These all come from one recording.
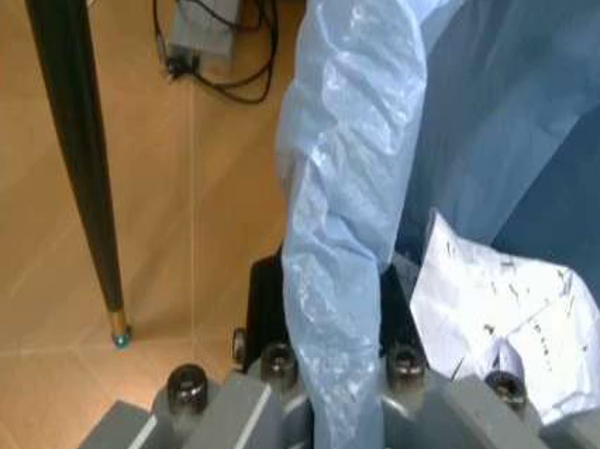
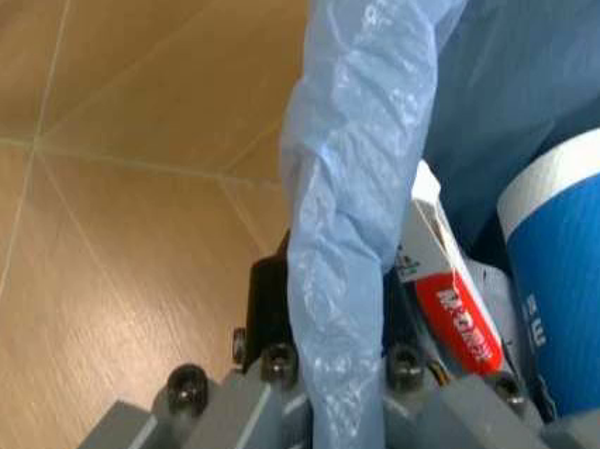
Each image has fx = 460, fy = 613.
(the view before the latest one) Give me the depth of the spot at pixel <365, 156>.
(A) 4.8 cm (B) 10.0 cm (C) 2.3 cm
B
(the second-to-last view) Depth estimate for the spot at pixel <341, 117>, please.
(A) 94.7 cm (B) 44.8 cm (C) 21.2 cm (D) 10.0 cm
D
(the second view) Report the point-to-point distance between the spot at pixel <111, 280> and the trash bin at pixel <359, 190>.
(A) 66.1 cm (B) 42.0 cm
B
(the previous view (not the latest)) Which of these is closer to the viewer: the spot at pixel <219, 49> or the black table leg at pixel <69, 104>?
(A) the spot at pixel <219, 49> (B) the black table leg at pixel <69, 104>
B
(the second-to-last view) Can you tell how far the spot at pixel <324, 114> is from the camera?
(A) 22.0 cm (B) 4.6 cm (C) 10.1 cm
C
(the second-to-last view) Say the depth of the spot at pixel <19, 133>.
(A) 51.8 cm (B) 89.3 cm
B
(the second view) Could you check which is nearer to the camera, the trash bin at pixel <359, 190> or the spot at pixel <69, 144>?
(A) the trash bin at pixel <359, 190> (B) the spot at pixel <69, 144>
A
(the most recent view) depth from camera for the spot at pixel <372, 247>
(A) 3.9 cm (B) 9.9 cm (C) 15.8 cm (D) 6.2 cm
B
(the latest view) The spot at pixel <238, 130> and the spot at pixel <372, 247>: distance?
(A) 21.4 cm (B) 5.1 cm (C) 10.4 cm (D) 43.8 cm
D
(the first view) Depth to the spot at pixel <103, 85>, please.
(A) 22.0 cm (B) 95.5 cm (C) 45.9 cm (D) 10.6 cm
B
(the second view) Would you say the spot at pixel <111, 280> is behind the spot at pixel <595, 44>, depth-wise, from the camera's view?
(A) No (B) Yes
B
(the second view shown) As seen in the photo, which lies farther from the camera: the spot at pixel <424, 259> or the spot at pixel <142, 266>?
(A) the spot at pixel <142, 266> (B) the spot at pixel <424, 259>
A
